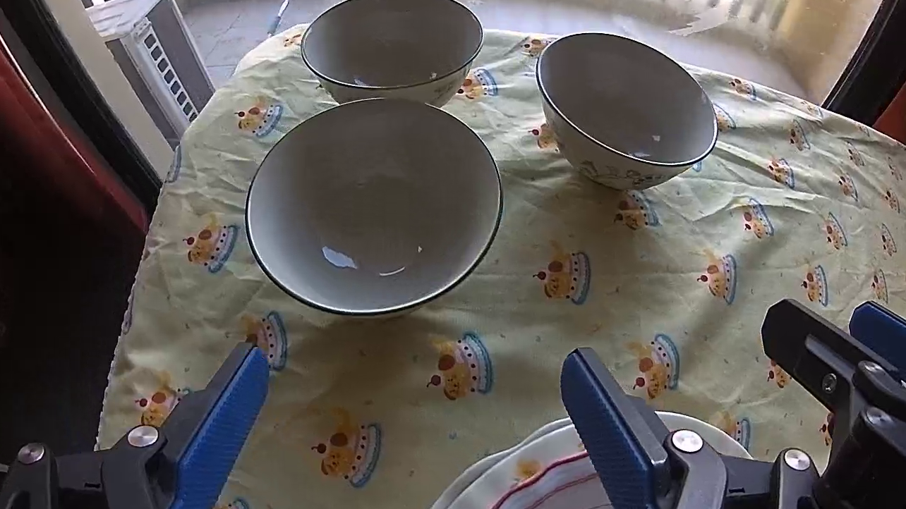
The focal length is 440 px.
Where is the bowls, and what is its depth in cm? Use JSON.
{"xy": [374, 205], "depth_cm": 25.1}
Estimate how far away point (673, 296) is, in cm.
24.0
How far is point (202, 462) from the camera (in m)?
0.072
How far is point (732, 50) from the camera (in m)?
1.509
